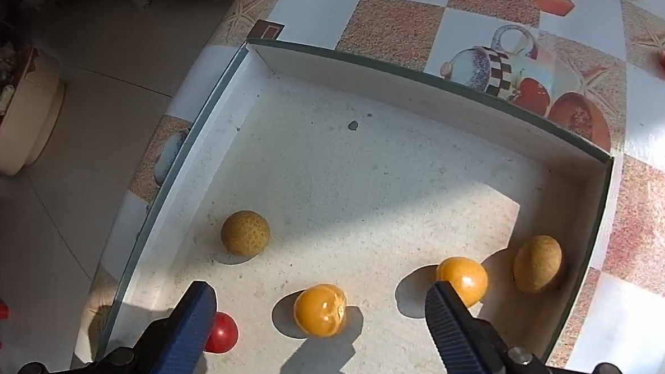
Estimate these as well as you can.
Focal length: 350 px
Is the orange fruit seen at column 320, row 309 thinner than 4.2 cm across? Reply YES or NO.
YES
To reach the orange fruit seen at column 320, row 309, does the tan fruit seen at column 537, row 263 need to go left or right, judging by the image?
Left
